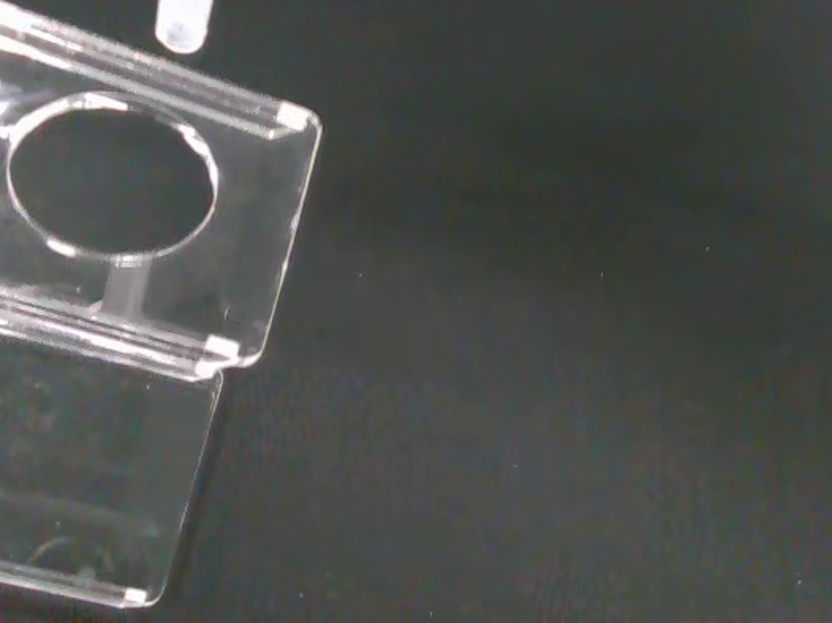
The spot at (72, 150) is 0.0cm above the table.
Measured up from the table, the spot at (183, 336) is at 17.7cm.
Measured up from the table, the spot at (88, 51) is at 19.2cm.
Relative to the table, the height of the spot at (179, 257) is 17.9cm.
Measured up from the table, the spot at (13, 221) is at 17.9cm.
